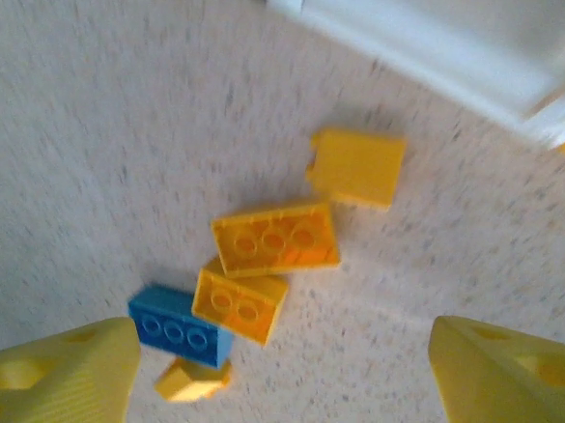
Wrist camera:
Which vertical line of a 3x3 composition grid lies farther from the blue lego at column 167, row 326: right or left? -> Right
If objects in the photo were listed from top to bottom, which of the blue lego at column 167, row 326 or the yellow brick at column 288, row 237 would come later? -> The blue lego
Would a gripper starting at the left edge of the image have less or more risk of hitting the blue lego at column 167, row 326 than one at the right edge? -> More
